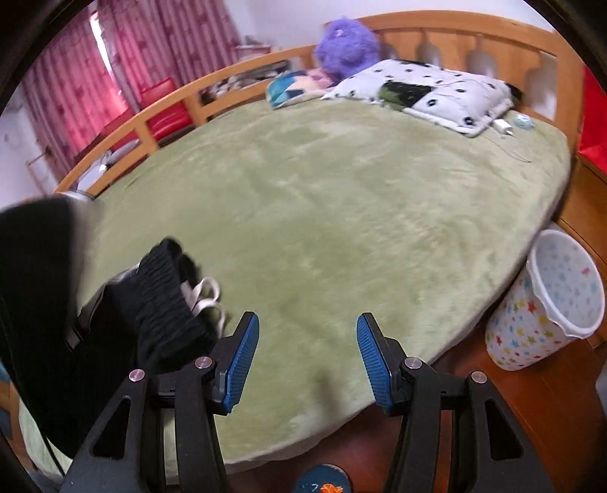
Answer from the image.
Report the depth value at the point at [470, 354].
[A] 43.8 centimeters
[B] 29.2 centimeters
A
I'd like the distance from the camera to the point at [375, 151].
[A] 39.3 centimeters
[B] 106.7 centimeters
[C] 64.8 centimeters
A
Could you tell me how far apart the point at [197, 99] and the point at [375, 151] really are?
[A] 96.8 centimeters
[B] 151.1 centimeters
A
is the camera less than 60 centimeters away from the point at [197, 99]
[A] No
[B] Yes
A
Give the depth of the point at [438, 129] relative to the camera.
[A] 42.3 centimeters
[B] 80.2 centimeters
A
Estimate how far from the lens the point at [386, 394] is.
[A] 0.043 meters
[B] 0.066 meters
B
